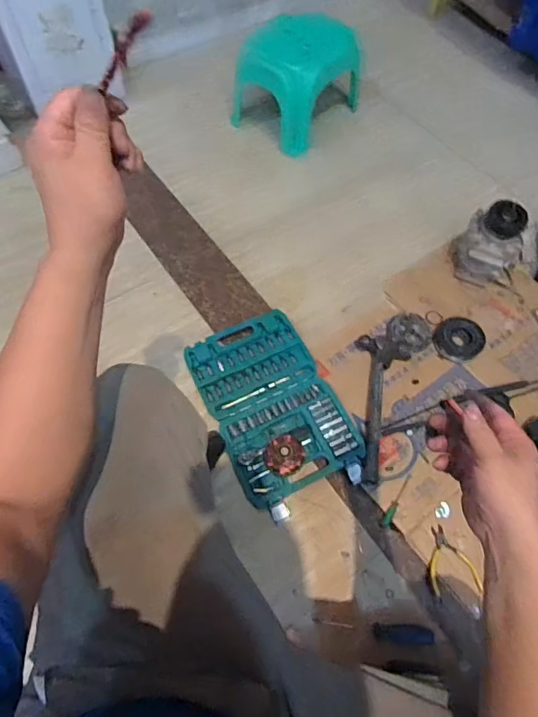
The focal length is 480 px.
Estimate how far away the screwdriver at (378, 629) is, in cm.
79.7
